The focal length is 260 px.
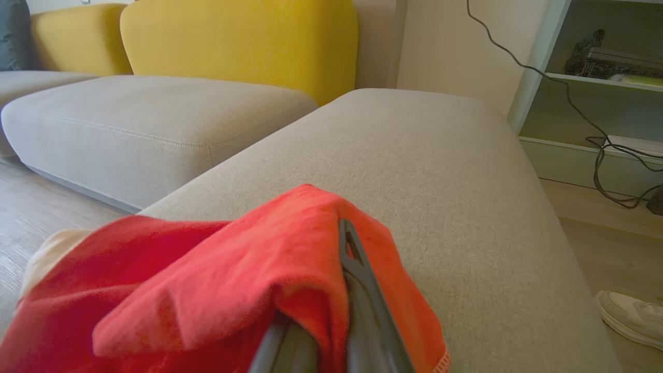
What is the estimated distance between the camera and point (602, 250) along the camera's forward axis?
0.663m

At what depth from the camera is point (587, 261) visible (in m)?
0.635
